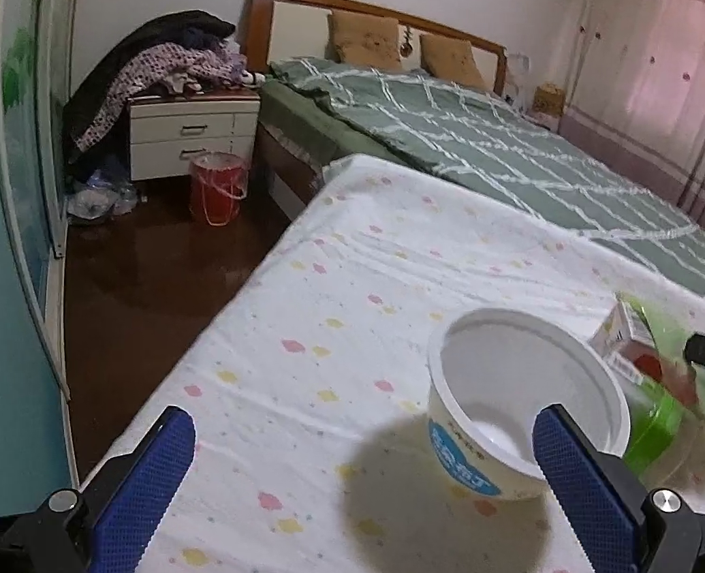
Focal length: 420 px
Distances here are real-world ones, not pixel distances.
Straight-line distance, the spot at (253, 20) to the spot at (583, 192): 173 cm.
The camera depth at the spot at (583, 192) is 139 cm.
The camera is separated from the spot at (285, 174) by 165 cm.
The spot at (182, 185) appears at a camera distance of 184 cm.
The spot at (253, 20) sits 177 cm from the camera.
The range from the camera to the spot at (267, 264) is 27 cm.
Measured from the camera, the farther of the spot at (122, 371) and the spot at (529, 524) is the spot at (122, 371).
Going straight from the spot at (529, 524) to the spot at (267, 264) covers 22 cm.
